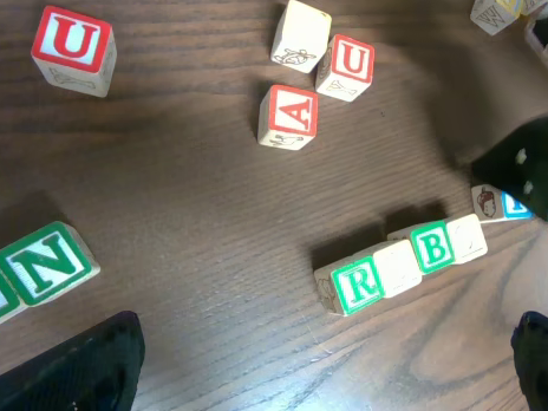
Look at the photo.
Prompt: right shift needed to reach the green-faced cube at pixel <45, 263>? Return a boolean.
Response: false

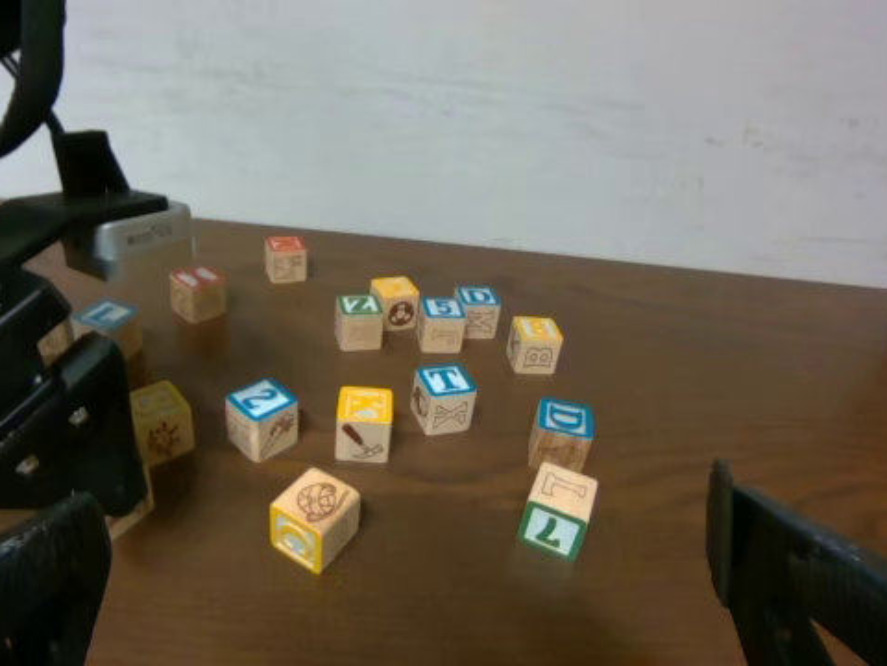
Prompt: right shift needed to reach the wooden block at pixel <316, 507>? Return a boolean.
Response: false

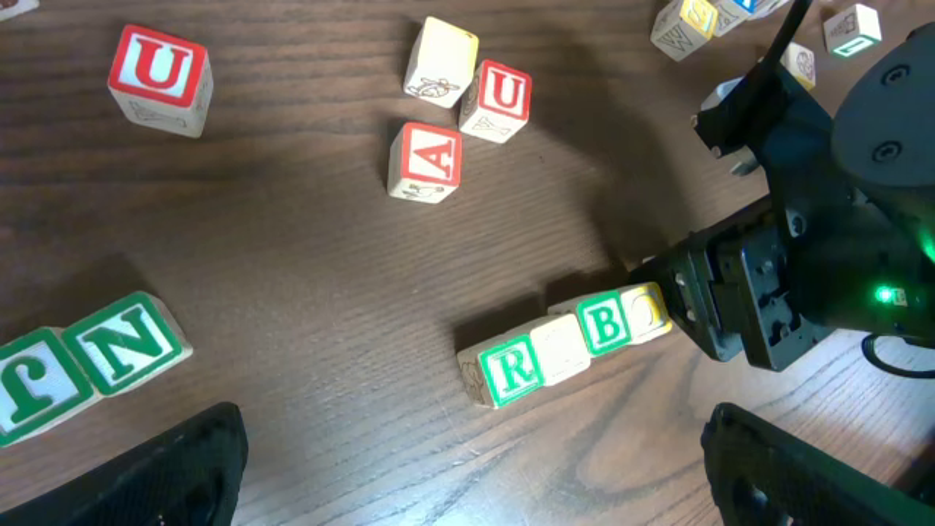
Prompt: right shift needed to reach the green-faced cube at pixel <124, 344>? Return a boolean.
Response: false

